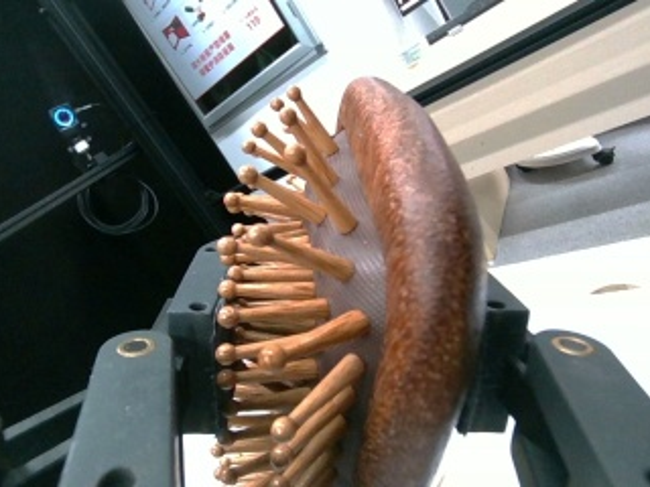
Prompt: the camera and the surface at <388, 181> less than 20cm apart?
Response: yep

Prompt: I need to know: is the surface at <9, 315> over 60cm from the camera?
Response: yep

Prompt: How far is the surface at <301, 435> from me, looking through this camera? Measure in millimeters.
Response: 72mm

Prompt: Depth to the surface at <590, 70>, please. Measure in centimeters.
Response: 120.0cm

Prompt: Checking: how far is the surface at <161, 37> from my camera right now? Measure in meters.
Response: 1.560m

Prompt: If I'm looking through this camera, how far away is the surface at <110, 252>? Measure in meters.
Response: 1.445m

